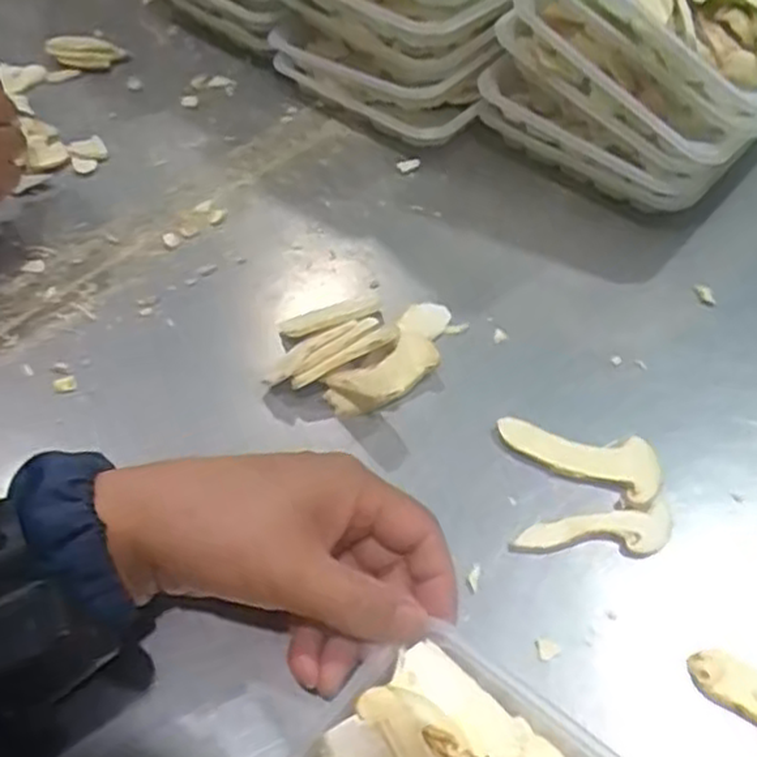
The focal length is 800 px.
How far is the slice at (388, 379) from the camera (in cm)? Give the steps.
Opposite edges: (330, 406), (435, 345)
Physical size ≈ 6.6 cm
Size in pixels = √((435 - 330)² + (406 - 345)²) = 121 px
Distance from the camera = focal length · physical size / size in pixels = 800 · 6.6 / 121 = 43.6 cm
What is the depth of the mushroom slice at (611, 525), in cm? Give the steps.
Opposite edges: (512, 548), (671, 515)
Physical size ≈ 7.6 cm
Size in pixels = √((671 - 512)² + (548 - 515)²) = 162 px
Distance from the camera = focal length · physical size / size in pixels = 800 · 7.6 / 162 = 37.5 cm
